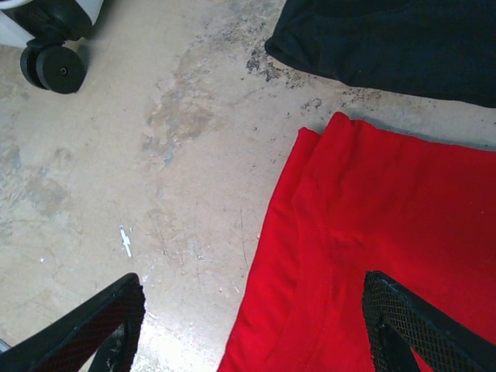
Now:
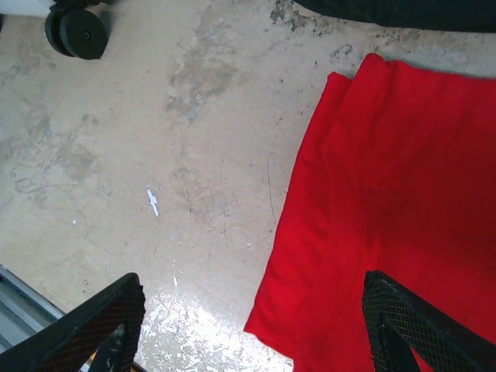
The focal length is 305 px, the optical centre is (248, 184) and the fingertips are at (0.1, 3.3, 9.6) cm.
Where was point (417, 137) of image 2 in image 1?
[378, 193]
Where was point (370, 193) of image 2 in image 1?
[336, 244]
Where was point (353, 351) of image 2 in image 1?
out of view
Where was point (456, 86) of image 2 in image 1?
[413, 146]
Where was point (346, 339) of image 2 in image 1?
out of view
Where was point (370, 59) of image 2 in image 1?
[337, 117]
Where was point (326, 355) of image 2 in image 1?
out of view
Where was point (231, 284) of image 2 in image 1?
[202, 330]
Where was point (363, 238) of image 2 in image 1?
[329, 288]
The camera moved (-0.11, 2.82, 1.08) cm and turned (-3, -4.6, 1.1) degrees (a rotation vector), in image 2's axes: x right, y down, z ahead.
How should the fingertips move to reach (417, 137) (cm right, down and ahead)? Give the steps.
Same point in image 1: (378, 193)
Lens distortion: small
Without the rotation = (378, 193) rotated by (3, 4.6, -1.1) degrees = (408, 174)
Shift in y = 174 − 137 = 37 px
Pixels from centre = 174 − 184 = -10 px
Depth = (focal length × move down − pixels from centre × move ahead) / shift = (305 × 2.82 − (-10) × 1.08) / 37 = (860.1 − (-10.8)) / 37 = 870.9 / 37 = 23.5 cm
Right of the camera ≈ 13.2 cm
Down from the camera ≈ -3.6 cm
Offset = (right, down, depth) − fingertips = (13.2, -3.6, 23.5) − (0.1, 3.3, 9.6) = (13.1, -6.9, 13.9) cm
Is that point where the fingertips would close? no
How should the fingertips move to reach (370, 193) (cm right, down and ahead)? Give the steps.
Same point in image 1: (336, 244)
Lens distortion: small
Without the rotation = (336, 244) rotated by (3, 4.6, -1.1) degrees = (363, 227)
Shift in y = 227 − 193 = 34 px
Pixels from centre = 227 − 184 = 43 px
Depth = (focal length × move down − pixels from centre × move ahead) / shift = (305 × 2.82 − 43 × 1.08) / 34 = (860.1 − 46.44) / 34 = 813.66 / 34 = 23.9 cm
Right of the camera = (x − centre x) × depth / focal length = (370 − 248) × 23.9 / 305 = 9.6 cm
Down from the camera = (y − centre y) × depth / focal length = (193 − 184) × 23.9 / 305 = 0.7 cm
Offset = (right, down, depth) − fingertips = (9.6, 0.7, 23.9) − (0.1, 3.3, 9.6) = (9.5, -2.6, 14.3) cm
Is that point where the fingertips would close? no
